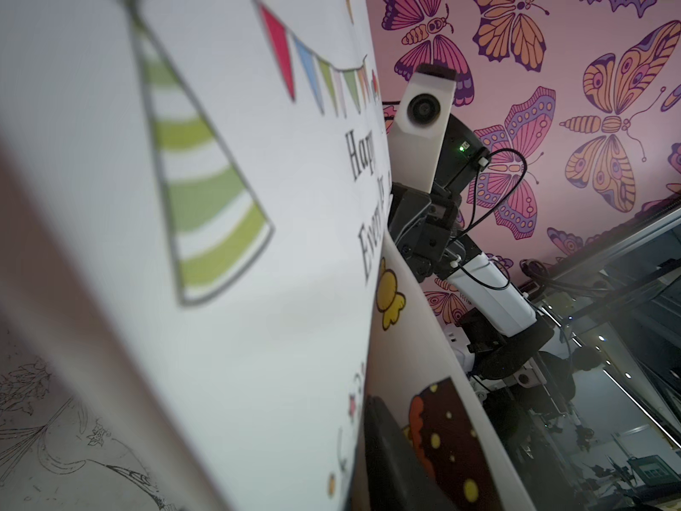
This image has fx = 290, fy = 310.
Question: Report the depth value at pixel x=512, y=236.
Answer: Approximately 69.0 cm.

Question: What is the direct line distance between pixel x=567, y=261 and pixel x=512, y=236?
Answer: About 12.5 cm apart.

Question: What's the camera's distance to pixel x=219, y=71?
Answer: Its depth is about 3.9 cm.

